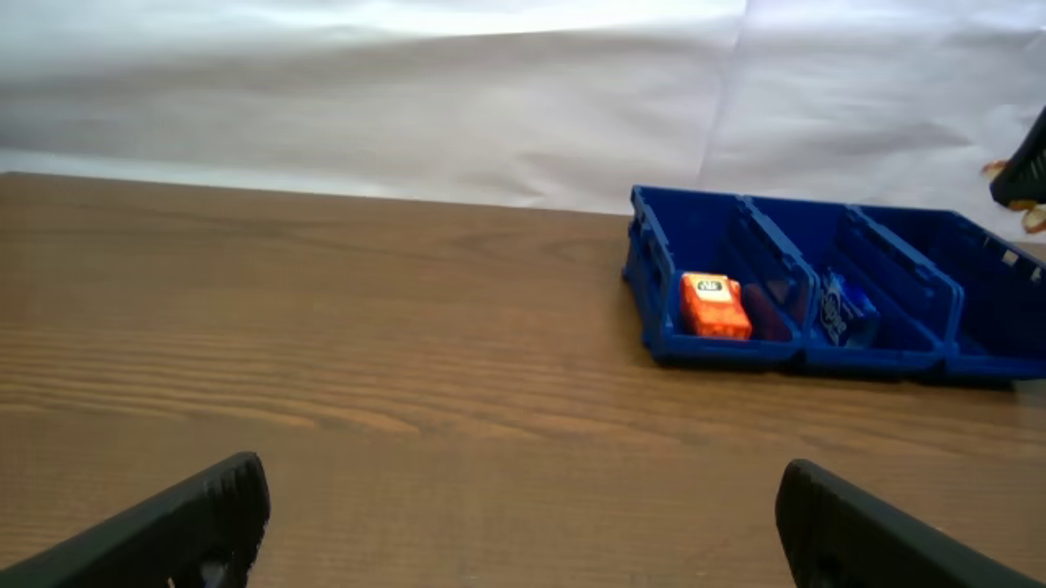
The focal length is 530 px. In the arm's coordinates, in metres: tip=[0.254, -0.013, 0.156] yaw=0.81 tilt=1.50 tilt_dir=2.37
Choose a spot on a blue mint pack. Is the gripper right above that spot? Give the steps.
Blue mint pack: pixel (847, 316)
Going straight down, the gripper lands: below the image
Offset right in the image ≈ 0.245 m
Offset up in the image ≈ 0.281 m
Image right, in the arm's axes = (cos(yaw), sin(yaw)) = (cos(0.81), sin(0.81)) = (0.689, 0.724)
Image up, in the arm's axes = (-sin(yaw), cos(yaw)) = (-0.724, 0.689)
Move = offset right · image right + offset up · image up = 0.245 · (0.689, 0.724) + 0.281 · (-0.724, 0.689) = (-0.035, 0.371) m
Target = tip + move = (0.254, -0.013) + (-0.035, 0.371) = (0.219, 0.358) m
Distance to move = √((-0.035)² + 0.371²) = 0.373 m
Lined up (within 0.02 m)? 0.373 ≥ 0.02, so no
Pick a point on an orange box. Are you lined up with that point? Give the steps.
Orange box: pixel (710, 293)
Going straight down, the gripper lands: below the image
Offset right in the image ≈ 0.138 m
Offset up in the image ≈ 0.279 m
Image right, in the arm's axes = (cos(yaw), sin(yaw)) = (cos(0.81), sin(0.81)) = (0.689, 0.724)
Image up, in the arm's axes = (-sin(yaw), cos(yaw)) = (-0.724, 0.689)
Move = offset right · image right + offset up · image up = 0.138 · (0.689, 0.724) + 0.279 · (-0.724, 0.689) = (-0.107, 0.292) m
Target = tip + move = (0.254, -0.013) + (-0.107, 0.292) = (0.147, 0.279) m
Distance to move = √((-0.107)² + 0.292²) = 0.311 m
Lined up (within 0.02 m)? 0.311 ≥ 0.02, so no
